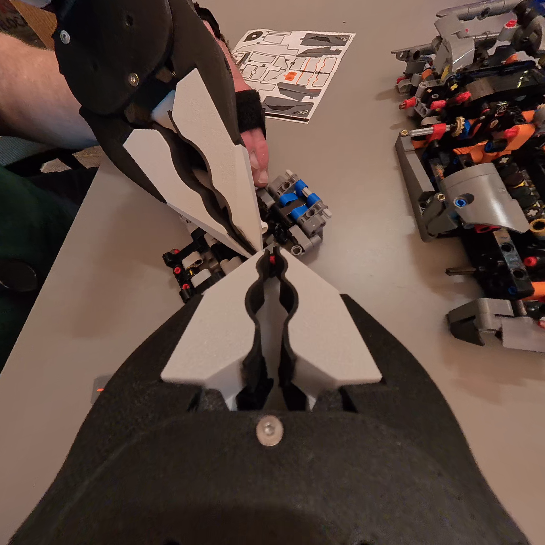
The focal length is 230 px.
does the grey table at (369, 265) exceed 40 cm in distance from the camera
Nope.
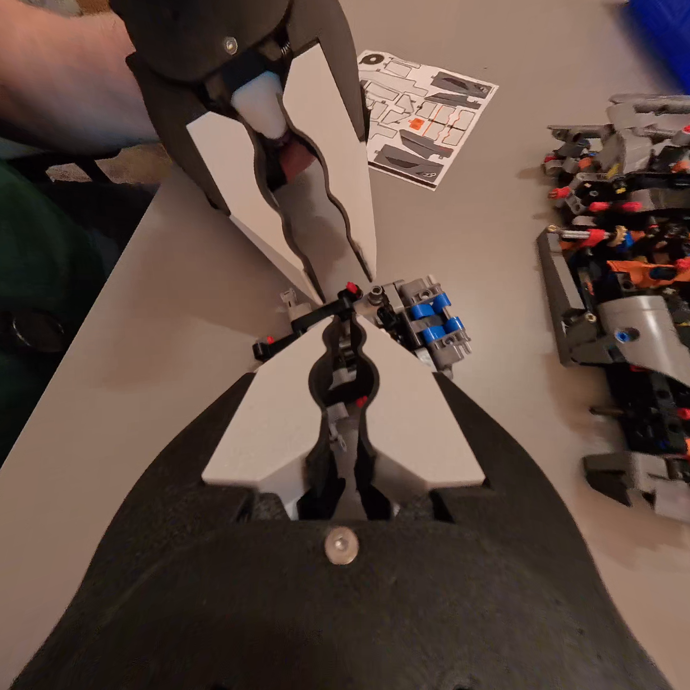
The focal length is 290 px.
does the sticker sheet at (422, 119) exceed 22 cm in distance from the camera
Yep.
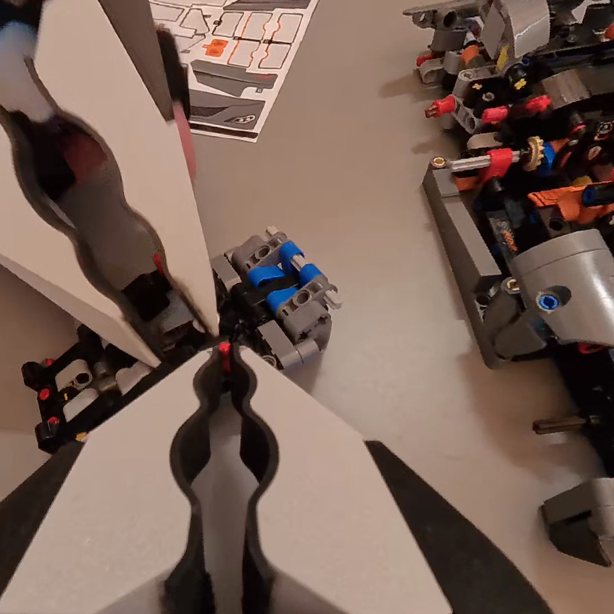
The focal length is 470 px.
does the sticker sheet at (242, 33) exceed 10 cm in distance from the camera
Yep.
